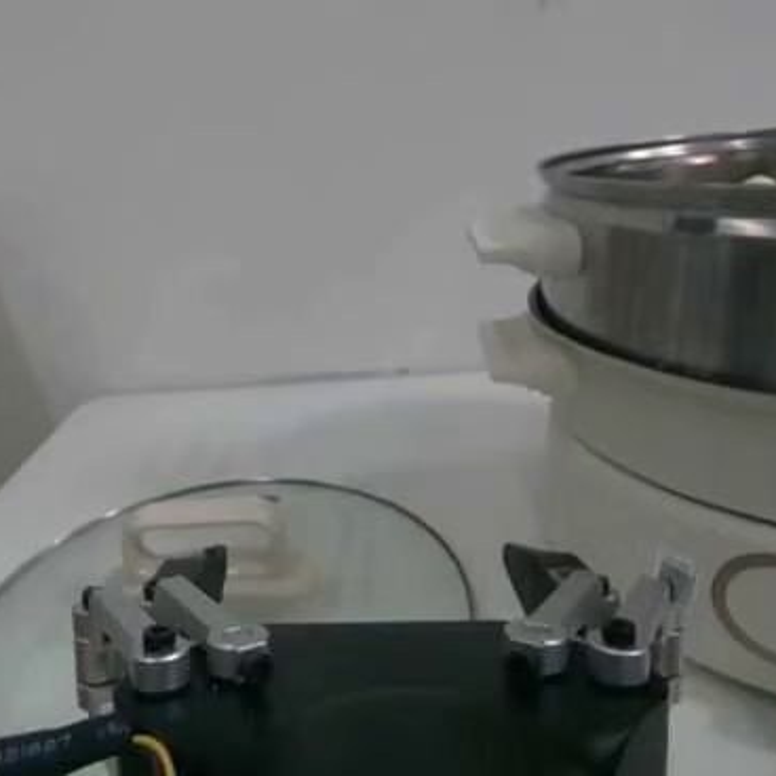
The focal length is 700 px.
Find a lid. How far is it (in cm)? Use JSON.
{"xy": [336, 555], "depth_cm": 42.6}
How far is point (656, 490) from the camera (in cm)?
30.2
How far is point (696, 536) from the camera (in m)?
0.290
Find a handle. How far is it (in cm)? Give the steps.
Location: (524, 239)
Opposite edges: (471, 241), (580, 241)
Size in pixels = 580 − 471 = 109 px
True size ≈ 5.0 cm
Distance = focal length × true size ÷ size in pixels = 700 × 5.0 ÷ 109 = 32.1 cm
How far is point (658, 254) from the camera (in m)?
0.267
